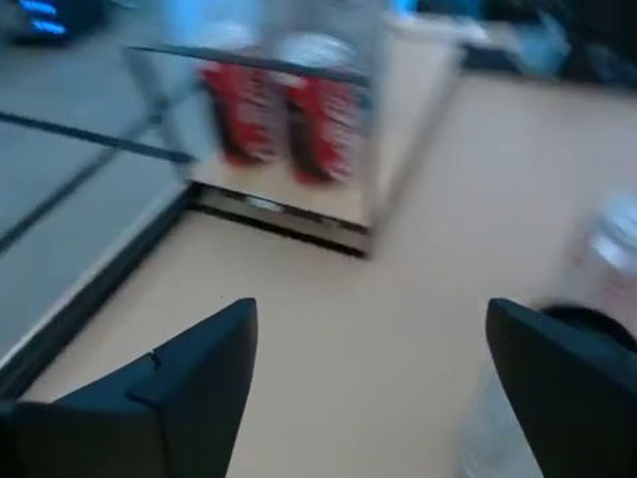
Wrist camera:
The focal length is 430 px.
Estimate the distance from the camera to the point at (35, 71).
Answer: It's 272.6 centimeters away.
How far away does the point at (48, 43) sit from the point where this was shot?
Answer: Depth: 298.0 centimeters.
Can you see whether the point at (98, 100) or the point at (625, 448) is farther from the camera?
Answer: The point at (98, 100) lies farther out.
